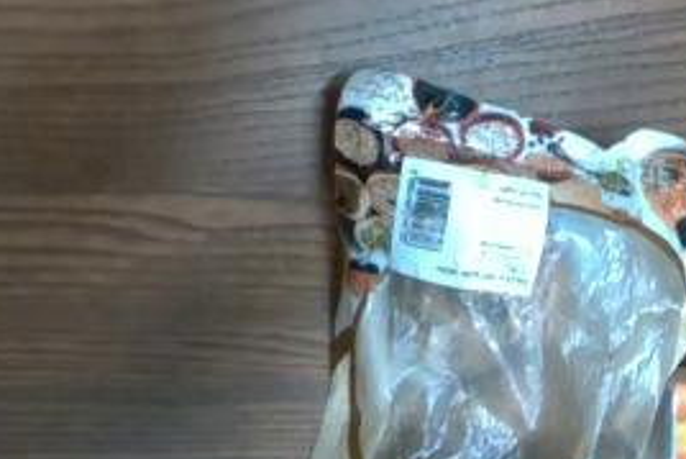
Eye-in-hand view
Is the white barcode label at pixel (472,214) narrow enough to fit between fingers with a 3.4 centimetres opening?
Answer: No.
Holding the camera still, in which sideways direction must the white barcode label at pixel (472,214) be moved to be centred in the image?
Answer: Left.
